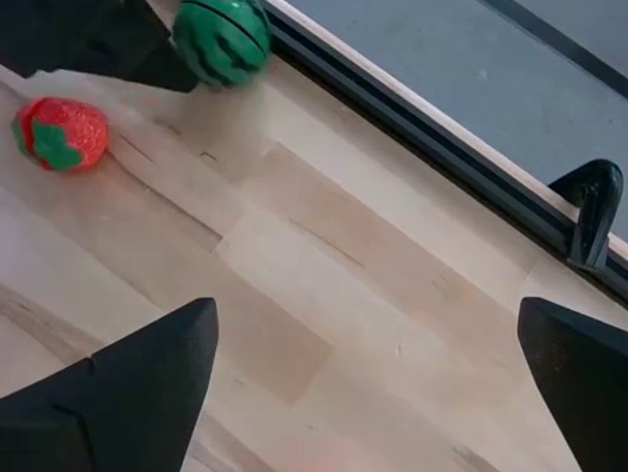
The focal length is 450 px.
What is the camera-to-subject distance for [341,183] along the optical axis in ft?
1.006

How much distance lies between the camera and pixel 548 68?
1421 millimetres

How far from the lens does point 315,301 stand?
0.284 meters

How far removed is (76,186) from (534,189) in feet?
0.996

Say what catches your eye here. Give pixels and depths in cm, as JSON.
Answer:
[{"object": "strawberry", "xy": [61, 135], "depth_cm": 26.1}, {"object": "melon", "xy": [221, 36], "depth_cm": 26.8}]

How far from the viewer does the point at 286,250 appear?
291mm

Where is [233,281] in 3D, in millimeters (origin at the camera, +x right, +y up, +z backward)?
(-49, -28, -283)

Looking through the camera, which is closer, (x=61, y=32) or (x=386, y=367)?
(x=61, y=32)

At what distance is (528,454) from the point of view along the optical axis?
269 millimetres

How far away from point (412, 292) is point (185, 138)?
0.181 m

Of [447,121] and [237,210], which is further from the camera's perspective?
[447,121]

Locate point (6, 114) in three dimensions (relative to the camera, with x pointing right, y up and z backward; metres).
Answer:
(-0.197, 0.078, -0.299)

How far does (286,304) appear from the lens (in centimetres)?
28.2

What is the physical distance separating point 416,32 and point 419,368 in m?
1.364

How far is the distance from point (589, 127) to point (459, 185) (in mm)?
1344

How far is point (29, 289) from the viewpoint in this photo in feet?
0.893

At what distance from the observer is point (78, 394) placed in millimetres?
63
